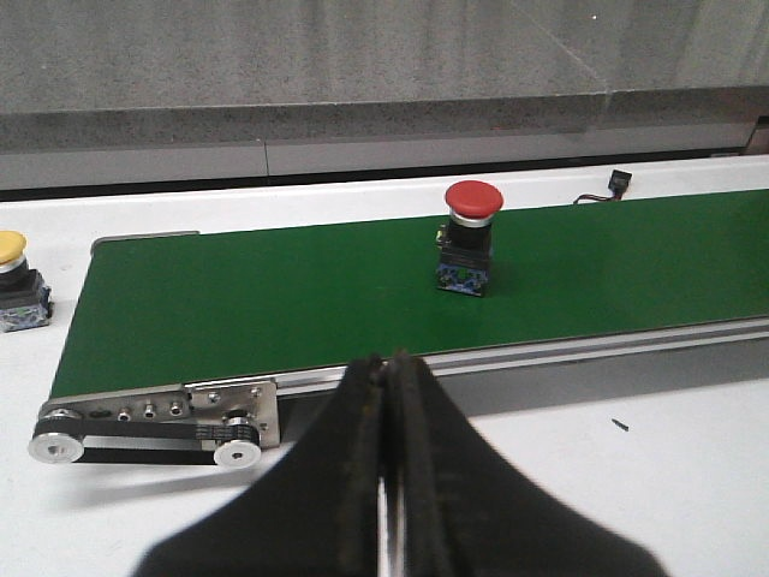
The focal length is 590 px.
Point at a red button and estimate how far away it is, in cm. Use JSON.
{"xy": [474, 198], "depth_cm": 39.5}
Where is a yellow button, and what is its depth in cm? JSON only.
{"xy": [12, 241], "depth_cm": 44.4}
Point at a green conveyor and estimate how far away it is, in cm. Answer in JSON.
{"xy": [177, 309], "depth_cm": 40.3}
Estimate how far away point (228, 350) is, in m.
0.376
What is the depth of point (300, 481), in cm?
6.9
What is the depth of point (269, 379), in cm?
36.4
